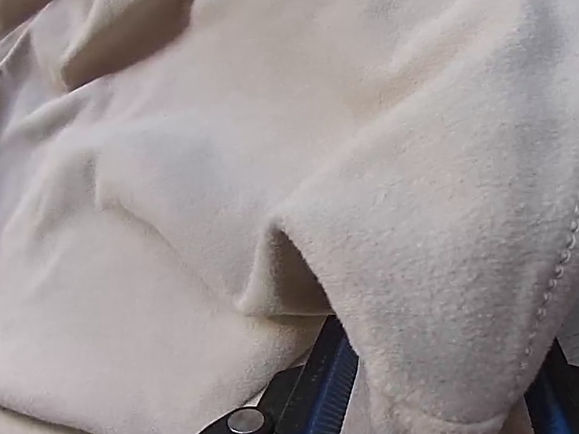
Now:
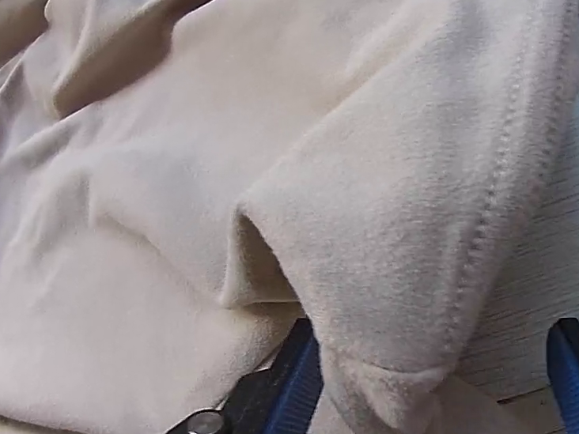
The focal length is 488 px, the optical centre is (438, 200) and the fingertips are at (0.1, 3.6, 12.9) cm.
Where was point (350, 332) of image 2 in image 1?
[412, 381]
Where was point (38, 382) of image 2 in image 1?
[38, 372]
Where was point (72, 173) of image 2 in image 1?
[79, 150]
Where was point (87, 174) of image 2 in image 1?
[95, 153]
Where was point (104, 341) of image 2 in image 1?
[109, 333]
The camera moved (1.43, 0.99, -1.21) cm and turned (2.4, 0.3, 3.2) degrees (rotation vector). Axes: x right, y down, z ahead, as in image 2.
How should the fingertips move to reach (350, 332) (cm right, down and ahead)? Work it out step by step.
Match in image 1: (412, 381)
Lens distortion: small
Without the rotation = (412, 381) rotated by (-2.4, -0.3, -3.2) degrees = (420, 406)
Disparity in y = 406 − 332 = 74 px
Pixels from centre = 406 − 200 = 206 px
Depth = (focal length × move down − pixels from centre × move ahead) / disparity = (488 × 0.99 − 206 × (-1.21)) / 74 = (483.12 − (-249.26)) / 74 = 732.38 / 74 = 9.9 cm
Right of the camera = (x − centre x) × depth / focal length = (350 − 438) × 9.9 / 488 = -1.8 cm
Down from the camera = (y − centre y) × depth / focal length = (332 − 200) × 9.9 / 488 = 2.7 cm
Offset = (right, down, depth) − fingertips = (-1.8, 2.7, 9.9) − (0.1, 3.6, 12.9) = (-1.9, -0.9, -3.0) cm
Between the fingers? maybe
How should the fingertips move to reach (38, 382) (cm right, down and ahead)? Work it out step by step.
Match in image 1: (38, 372)
Lens distortion: large, but it has little effect on this depth
Without the rotation = (38, 372) rotated by (-2.4, -0.3, -3.2) degrees = (38, 419)
Disparity in y = 419 − 382 = 37 px
Pixels from centre = 419 − 200 = 219 px
Depth = (focal length × move down − pixels from centre × move ahead) / disparity = (488 × 0.99 − 219 × (-1.21)) / 37 = (483.12 − (-264.99)) / 37 = 748.11 / 37 = 20.2 cm
Right of the camera ≈ -24.0 cm
Down from the camera ≈ 10.9 cm
Offset = (right, down, depth) − fingertips = (-24.0, 10.9, 20.2) − (0.1, 3.6, 12.9) = (-24.1, 7.3, 7.3) cm
Between the fingers? no
